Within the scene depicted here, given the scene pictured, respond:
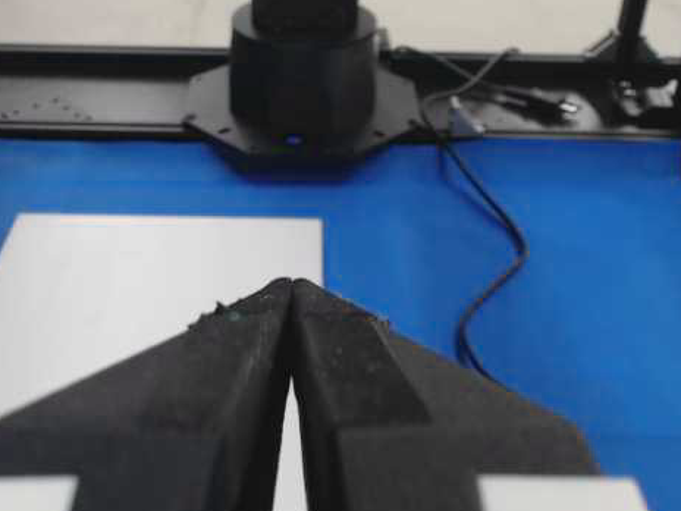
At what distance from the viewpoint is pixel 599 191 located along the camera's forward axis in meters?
0.825

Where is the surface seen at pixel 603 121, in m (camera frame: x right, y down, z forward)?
(0.263, -0.134, 0.957)

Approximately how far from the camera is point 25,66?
1.012 m

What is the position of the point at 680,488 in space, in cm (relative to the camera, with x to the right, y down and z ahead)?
(18.8, 12.9, 52.7)

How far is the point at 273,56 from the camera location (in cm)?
80.3

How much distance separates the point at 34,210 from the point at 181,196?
121mm

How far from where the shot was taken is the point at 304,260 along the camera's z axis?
2.311ft

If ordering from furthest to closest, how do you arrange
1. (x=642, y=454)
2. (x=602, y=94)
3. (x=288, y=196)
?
1. (x=602, y=94)
2. (x=288, y=196)
3. (x=642, y=454)

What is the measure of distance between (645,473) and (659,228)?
0.964 ft

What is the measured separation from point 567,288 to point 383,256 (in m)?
0.136

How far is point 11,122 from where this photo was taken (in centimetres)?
87.4

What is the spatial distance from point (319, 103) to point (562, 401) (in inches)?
14.35

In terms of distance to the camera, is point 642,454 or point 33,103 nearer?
point 642,454

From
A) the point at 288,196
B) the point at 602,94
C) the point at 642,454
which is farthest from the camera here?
the point at 602,94

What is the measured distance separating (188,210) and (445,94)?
33.2 cm

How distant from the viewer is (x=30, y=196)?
770 mm

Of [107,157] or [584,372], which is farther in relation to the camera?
[107,157]

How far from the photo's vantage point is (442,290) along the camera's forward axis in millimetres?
682

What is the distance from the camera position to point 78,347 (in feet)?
1.967

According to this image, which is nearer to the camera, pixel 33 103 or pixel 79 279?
pixel 79 279

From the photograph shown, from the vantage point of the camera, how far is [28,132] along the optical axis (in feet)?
2.822

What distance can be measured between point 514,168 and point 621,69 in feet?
0.912

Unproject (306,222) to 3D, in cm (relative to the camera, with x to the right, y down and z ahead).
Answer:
(-2.8, -2.7, 75.4)
